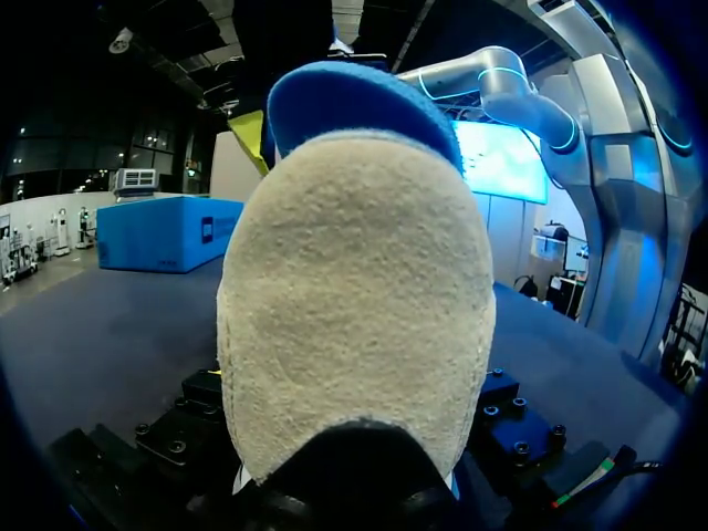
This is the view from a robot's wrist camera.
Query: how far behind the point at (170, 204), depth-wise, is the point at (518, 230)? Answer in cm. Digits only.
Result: 170.0
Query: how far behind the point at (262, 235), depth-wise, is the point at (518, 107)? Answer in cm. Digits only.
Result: 24.9
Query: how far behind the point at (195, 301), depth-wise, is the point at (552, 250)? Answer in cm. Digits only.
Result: 178.3
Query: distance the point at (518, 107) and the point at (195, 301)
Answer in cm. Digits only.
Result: 65.3
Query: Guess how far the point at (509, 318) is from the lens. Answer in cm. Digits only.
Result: 26.4
